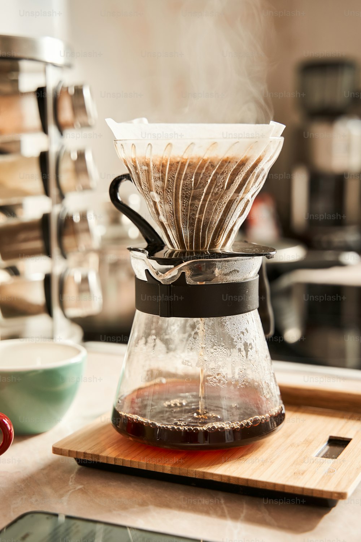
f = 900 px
Q: Depth to the ribbed glass cone, please. (Unit: mm)
A: 624mm
Q: camera to the black silicone band distance pls
(Unit: mm)
A: 619mm
Q: Given 1300mm, is the glass pour-over dripper nearer the camera than that?
A: yes
Q: I'd like the distance from the camera to the glass carafe. (Unit: mm)
A: 637mm
Q: Please report the distance between the lens and the point at <228, 398>. (Unit: mm)
A: 632mm
Q: What's the camera's distance to the paper coffee filter at pixel <191, 130> (mm)?
A: 634mm
